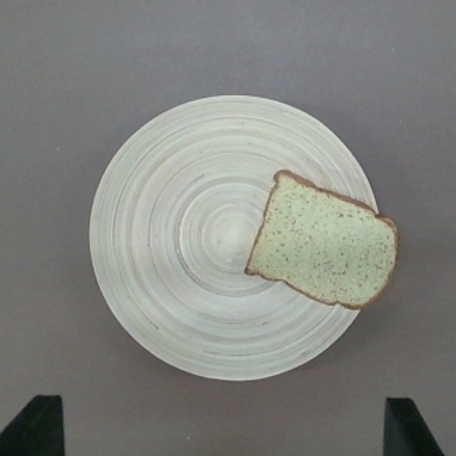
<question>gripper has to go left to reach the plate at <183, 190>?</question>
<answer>yes</answer>
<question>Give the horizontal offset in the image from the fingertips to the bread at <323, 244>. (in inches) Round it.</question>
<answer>right by 3</answer>
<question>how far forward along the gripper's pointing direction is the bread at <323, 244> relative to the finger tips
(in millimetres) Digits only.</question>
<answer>386</answer>
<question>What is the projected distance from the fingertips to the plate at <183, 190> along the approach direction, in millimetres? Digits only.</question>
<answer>422</answer>
